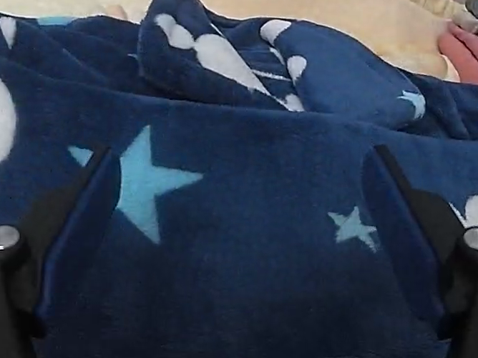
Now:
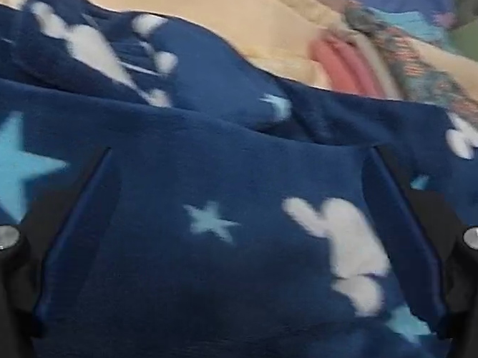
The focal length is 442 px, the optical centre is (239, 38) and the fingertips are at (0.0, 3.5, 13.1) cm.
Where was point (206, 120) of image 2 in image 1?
[343, 122]
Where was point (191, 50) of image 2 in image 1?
[321, 52]
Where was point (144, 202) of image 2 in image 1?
[283, 210]
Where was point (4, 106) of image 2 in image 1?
[133, 122]
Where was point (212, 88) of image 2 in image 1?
[346, 89]
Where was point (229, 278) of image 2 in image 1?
[371, 287]
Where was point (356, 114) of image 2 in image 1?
out of view
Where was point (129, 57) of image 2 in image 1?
[259, 64]
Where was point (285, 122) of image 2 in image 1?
[422, 119]
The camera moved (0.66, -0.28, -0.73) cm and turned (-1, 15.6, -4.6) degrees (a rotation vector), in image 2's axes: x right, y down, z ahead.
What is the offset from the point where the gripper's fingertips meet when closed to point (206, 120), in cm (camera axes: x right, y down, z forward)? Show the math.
In image 1: (343, 122)
Lens distortion: small
Corrected for the turn = (343, 122) rotated by (1, -15.6, 4.6) degrees = (214, 115)
Parallax in x = 214 − 206 = 8 px, too small to triangulate
Depth by eye ≈ 22.2 cm
Right of the camera = (x − centre x) × depth / focal length = (206 − 239) × 22.2 / 442 = -1.7 cm
Down from the camera = (y − centre y) × depth / focal length = (120 − 38) × 22.2 / 442 = 4.1 cm
Offset = (right, down, depth) − fingertips = (-1.7, 4.1, 22.2) − (0.0, 3.5, 13.1) = (-1.7, 0.6, 9.1) cm
Between the fingers? no
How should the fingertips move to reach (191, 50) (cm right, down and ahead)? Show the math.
In image 1: (321, 52)
Lens distortion: small
Corrected for the turn = (321, 52) rotated by (1, -15.6, 4.6) degrees = (199, 46)
Parallax in x = 199 − 191 = 8 px, too small to triangulate
Depth by eye ≈ 31.3 cm
Right of the camera = (x − centre x) × depth / focal length = (191 − 239) × 31.3 / 442 = -3.4 cm
Down from the camera = (y − centre y) × depth / focal length = (50 − 38) × 31.3 / 442 = 0.8 cm
Offset = (right, down, depth) − fingertips = (-3.4, 0.8, 31.3) − (0.0, 3.5, 13.1) = (-3.4, -2.7, 18.2) cm
Between the fingers? no
